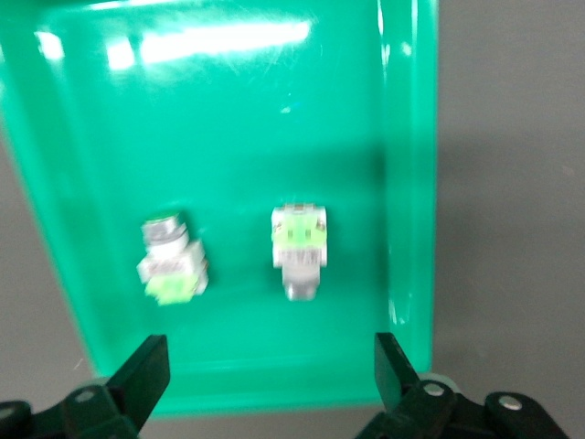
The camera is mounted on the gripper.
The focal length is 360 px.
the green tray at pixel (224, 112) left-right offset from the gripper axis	3.8 centimetres to the left.
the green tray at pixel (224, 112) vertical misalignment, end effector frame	13.0 centimetres up.
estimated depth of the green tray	23.9 centimetres.
